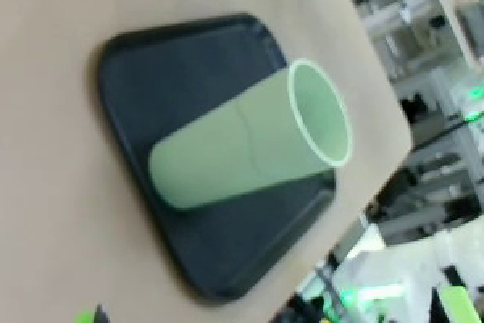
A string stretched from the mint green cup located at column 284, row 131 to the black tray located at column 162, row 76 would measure 193 mm.
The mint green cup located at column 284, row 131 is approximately 71 mm in width.
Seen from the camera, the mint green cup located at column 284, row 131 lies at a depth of 413 mm.
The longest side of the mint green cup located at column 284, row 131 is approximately 172 mm.
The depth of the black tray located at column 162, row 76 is 569 mm.
